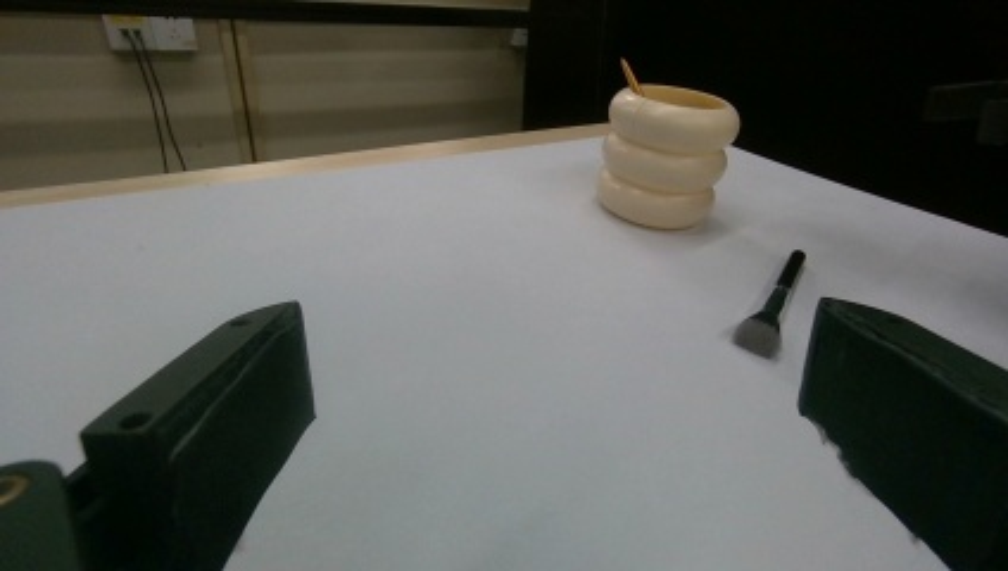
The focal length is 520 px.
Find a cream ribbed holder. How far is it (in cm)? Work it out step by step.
Position in the image: (669, 136)
Edge pixels: (605, 147), (722, 167)
Span in pixels = sqrt((722 - 605)^2 + (167 - 147)^2) = 119 px
Physical span: about 9.3 cm
Depth = focal length * physical span / span in pixels = 520 * 9.3 / 119 = 40.6 cm
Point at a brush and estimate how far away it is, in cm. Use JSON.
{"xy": [757, 331], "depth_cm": 29.4}
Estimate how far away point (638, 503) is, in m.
0.20
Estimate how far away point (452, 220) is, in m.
0.40
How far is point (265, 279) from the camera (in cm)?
30.9
